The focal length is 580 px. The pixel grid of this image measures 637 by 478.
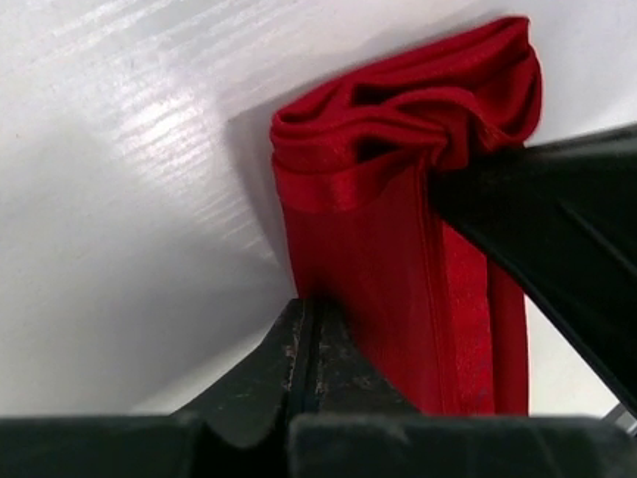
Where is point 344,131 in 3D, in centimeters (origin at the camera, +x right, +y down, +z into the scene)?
(0.6, -2.3, 12.7)

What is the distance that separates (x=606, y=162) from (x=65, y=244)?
4.32 inches

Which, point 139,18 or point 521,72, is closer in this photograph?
point 139,18

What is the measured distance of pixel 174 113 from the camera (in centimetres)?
11.8

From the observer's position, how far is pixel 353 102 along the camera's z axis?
0.133 m

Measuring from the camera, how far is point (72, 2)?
102mm

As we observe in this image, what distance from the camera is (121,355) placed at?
0.432 ft

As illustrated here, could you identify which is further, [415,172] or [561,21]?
[561,21]

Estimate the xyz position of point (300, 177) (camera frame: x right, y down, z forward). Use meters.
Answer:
(-0.004, -0.014, 0.129)

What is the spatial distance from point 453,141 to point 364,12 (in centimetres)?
3.7

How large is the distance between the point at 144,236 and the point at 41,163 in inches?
0.99

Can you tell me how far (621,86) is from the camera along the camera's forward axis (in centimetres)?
19.6

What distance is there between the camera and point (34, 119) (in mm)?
105

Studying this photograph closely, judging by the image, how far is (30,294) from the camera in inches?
4.57

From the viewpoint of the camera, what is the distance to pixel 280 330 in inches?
4.68

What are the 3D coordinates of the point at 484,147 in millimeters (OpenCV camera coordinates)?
(42, -23, 143)

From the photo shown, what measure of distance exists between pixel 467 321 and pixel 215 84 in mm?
105

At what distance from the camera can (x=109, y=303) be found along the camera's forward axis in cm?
12.6

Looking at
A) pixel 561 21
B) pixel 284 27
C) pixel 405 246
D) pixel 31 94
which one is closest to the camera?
pixel 31 94

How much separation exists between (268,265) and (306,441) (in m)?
0.112

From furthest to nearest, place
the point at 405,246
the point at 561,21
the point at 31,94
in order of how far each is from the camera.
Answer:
the point at 561,21 → the point at 405,246 → the point at 31,94

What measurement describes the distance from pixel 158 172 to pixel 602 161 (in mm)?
91

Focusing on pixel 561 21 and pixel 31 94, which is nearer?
pixel 31 94
